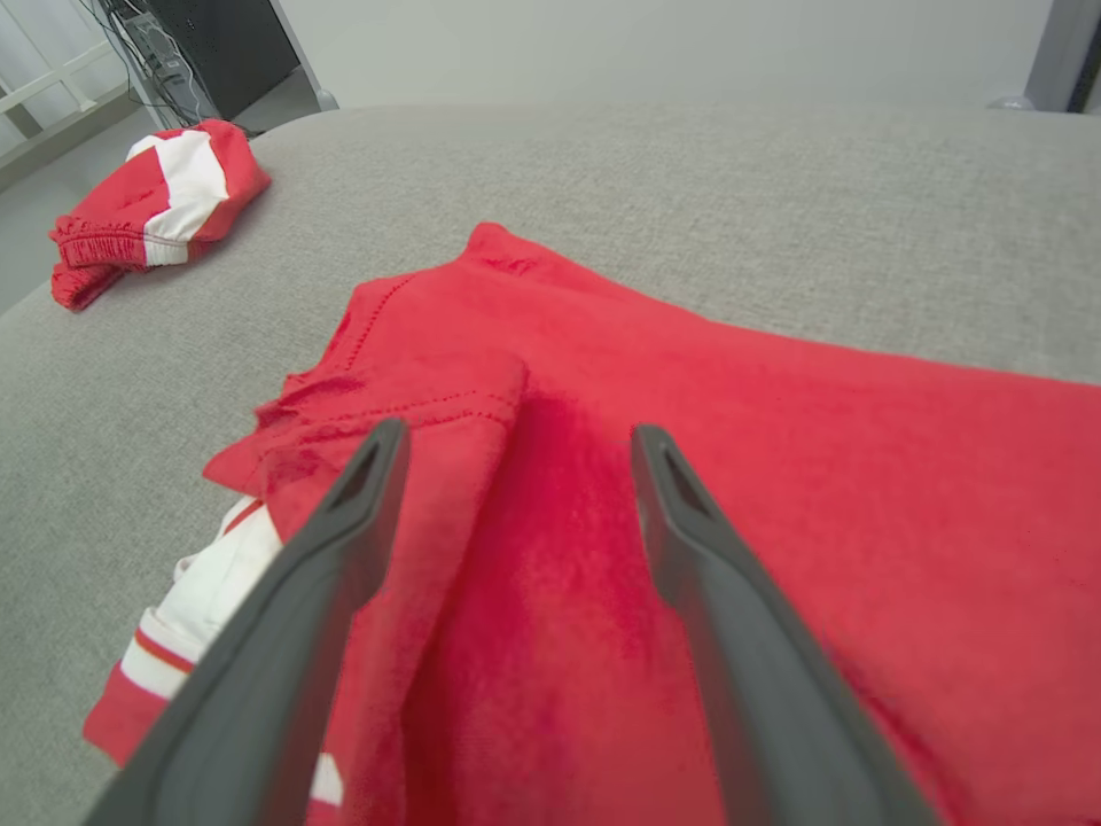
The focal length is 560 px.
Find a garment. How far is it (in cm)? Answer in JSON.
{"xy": [204, 156], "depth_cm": 37.1}
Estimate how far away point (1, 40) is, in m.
1.92
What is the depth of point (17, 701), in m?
0.17
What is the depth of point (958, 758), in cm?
8.1
